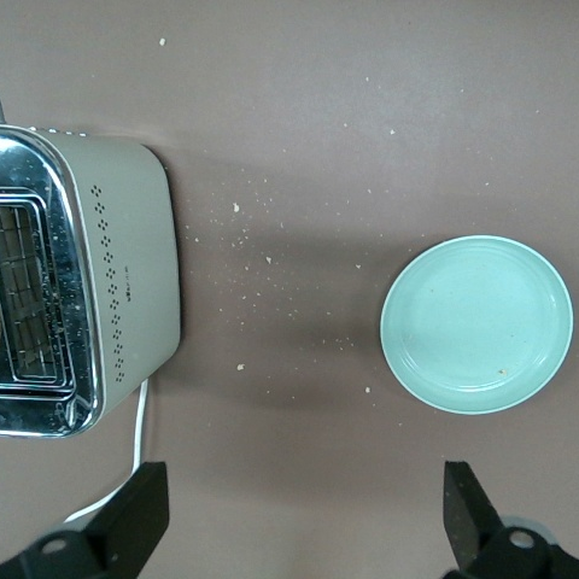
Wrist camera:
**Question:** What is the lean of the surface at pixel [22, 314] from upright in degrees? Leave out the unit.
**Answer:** 26

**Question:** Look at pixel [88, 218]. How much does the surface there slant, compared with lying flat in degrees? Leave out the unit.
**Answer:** 86

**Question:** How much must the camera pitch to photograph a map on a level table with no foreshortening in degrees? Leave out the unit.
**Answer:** 18

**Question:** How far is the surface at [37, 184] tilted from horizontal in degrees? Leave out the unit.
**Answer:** 2

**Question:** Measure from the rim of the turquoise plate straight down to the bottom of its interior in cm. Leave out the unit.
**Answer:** 1.3

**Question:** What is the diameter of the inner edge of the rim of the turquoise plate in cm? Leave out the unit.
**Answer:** 18.7

